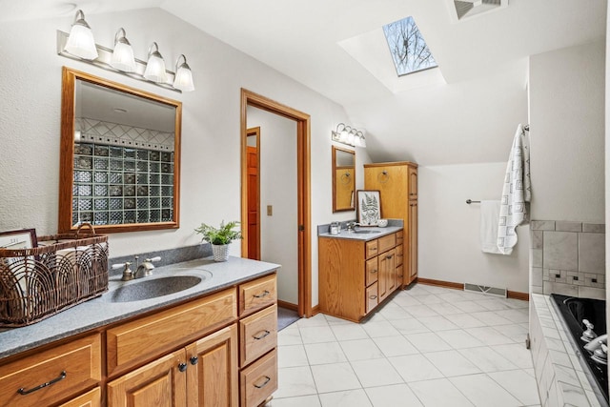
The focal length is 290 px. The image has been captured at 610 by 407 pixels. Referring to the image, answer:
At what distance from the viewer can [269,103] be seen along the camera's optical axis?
7.81ft

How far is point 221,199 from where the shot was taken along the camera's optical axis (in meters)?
1.97

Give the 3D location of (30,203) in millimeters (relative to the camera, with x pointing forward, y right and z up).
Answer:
(1193, -1138, 0)

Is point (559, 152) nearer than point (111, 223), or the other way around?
point (111, 223)

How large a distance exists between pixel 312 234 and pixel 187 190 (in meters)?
1.43

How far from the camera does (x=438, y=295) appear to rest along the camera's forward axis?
3.53 metres

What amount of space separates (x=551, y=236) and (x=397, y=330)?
1.40 metres

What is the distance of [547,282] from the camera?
81.0 inches

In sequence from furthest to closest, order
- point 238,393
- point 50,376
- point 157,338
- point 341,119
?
point 341,119, point 238,393, point 157,338, point 50,376

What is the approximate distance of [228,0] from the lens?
159cm

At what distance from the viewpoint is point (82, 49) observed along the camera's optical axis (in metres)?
1.25

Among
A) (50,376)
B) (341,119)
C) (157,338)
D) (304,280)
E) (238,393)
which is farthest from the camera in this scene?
(341,119)

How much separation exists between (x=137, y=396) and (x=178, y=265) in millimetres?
725

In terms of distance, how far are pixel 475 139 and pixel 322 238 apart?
2.08m

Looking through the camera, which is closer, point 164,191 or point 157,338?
point 157,338

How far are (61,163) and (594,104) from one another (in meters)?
3.11

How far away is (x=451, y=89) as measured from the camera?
113 inches

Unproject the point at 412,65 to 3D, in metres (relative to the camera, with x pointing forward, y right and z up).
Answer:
(2.85, 1.06, 1.37)

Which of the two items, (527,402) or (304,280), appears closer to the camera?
(527,402)

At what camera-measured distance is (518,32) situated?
189cm

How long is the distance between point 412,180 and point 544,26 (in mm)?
2126

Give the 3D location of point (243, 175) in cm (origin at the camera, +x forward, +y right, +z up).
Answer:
(211, -45, 20)

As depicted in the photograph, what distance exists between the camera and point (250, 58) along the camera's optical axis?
2207 mm
